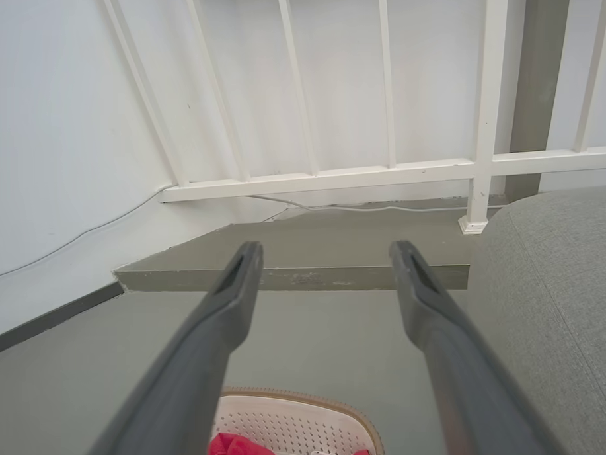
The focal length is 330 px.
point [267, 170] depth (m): 1.087
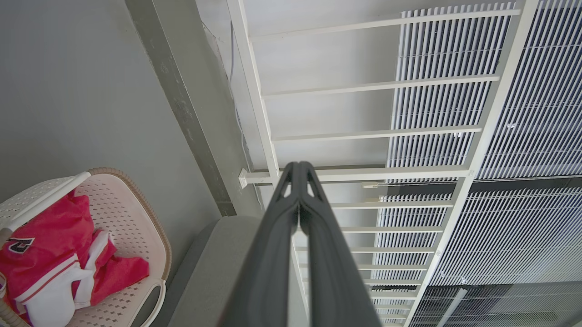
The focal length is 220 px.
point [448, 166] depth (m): 0.912
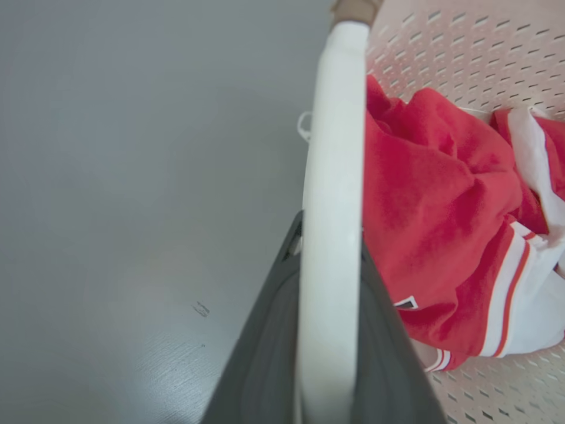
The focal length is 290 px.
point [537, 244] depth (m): 0.160
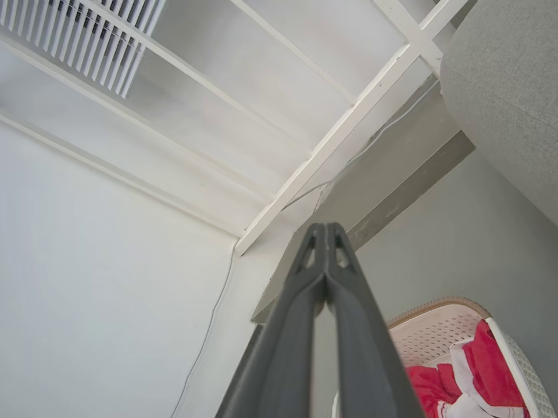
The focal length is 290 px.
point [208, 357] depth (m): 1.012
